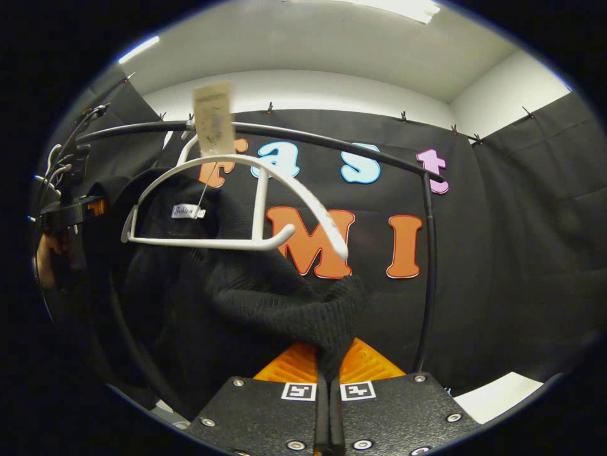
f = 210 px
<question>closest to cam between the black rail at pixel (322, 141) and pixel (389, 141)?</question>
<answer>black rail at pixel (322, 141)</answer>
